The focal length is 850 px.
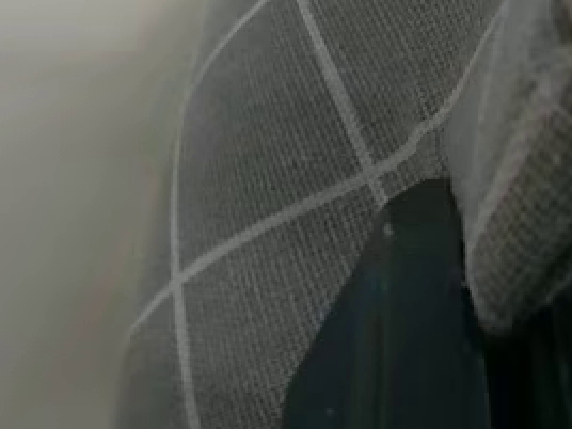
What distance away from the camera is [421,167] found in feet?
0.34

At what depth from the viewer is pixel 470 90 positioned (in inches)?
3.87

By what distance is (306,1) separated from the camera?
0.14 m

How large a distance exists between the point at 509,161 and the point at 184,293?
74 mm

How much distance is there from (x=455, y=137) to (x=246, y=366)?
0.132ft

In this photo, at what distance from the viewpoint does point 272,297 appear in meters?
0.11

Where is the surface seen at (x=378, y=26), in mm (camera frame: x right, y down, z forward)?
(13, -27, 121)

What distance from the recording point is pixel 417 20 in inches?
4.51

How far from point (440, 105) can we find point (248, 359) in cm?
4.1

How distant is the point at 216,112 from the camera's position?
0.14 metres

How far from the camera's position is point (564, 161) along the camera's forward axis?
0.06 meters

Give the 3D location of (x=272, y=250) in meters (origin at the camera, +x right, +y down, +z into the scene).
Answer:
(-0.002, 0.005, 0.118)

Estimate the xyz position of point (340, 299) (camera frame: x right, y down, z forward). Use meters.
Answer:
(0.004, 0.007, 0.069)

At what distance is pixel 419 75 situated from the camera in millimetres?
111

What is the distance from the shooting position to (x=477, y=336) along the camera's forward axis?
6.3cm

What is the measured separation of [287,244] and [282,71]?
3.2 centimetres
